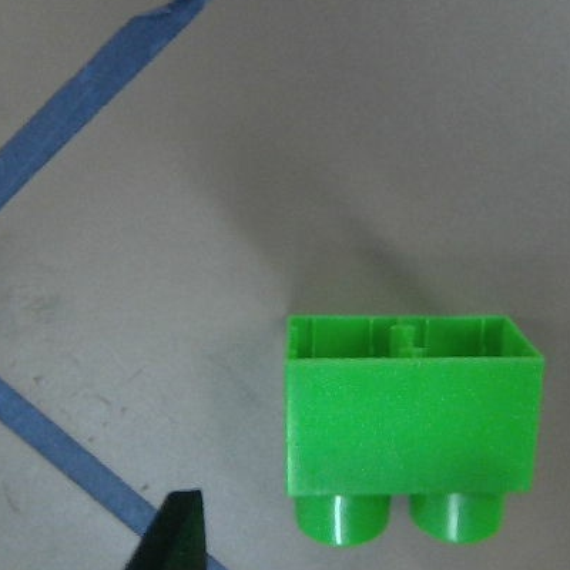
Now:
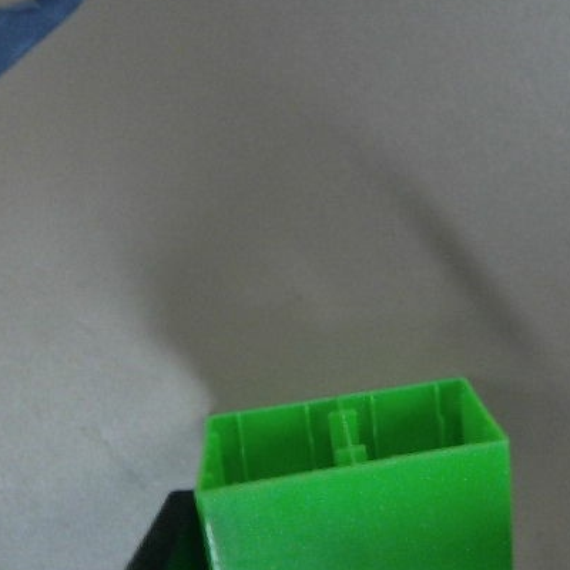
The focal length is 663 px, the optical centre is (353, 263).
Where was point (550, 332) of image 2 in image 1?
out of view
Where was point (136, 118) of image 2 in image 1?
[247, 98]
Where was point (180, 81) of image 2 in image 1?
[281, 66]
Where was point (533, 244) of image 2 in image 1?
out of view
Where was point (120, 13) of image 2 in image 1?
[233, 13]
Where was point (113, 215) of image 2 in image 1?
[230, 178]
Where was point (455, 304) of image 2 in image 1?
[515, 244]
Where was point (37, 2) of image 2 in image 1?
[169, 8]
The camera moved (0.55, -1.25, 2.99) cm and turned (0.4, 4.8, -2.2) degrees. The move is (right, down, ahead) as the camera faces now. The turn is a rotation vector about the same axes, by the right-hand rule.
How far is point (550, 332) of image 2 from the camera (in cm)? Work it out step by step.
Match in image 1: out of view, so can't triangulate
Depth by eye ~ 16.3 cm
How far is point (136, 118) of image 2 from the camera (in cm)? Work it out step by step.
Match in image 1: (247, 98)
Lens distortion: small
Corrected for the turn = (247, 98) rotated by (-0.4, -4.8, 2.2) degrees = (196, 95)
Disparity in x = 196 - 136 = 60 px
Pixels from centre = 196 - 353 = -157 px
Depth = (focal length * move right - pixels from centre * move ahead) / disparity = (663 * 0.55 - (-157) * 2.99) / 60 = (364.65 - (-469.43)) / 60 = 834.08 / 60 = 13.9 cm
